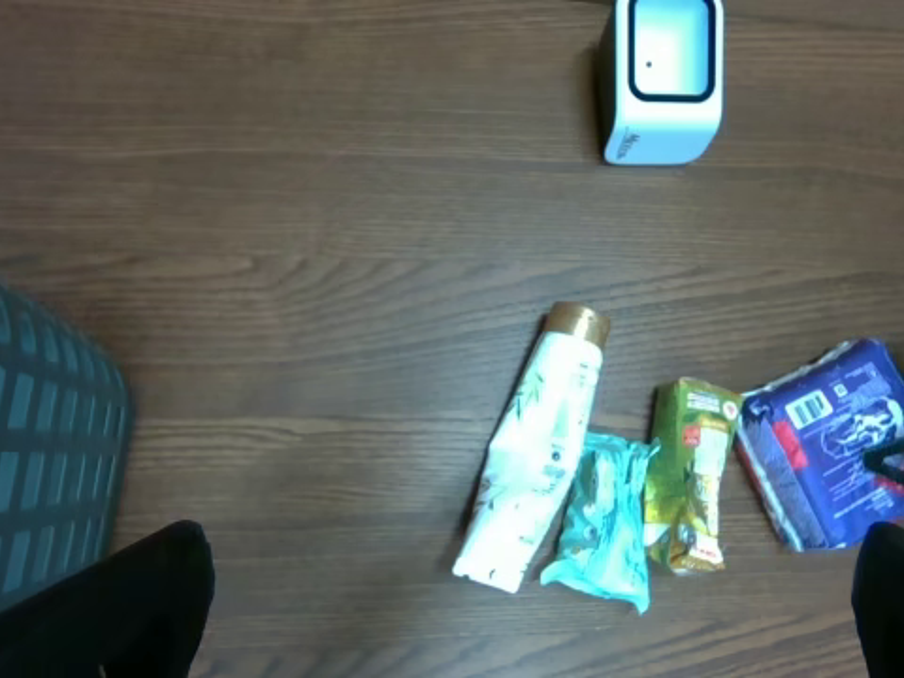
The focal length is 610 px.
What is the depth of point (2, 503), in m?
0.267
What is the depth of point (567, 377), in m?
0.439
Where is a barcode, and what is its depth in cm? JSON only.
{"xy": [810, 407], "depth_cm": 45.1}
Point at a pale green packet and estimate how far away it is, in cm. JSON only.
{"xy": [601, 567], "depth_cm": 42.4}
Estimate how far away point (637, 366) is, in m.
0.497
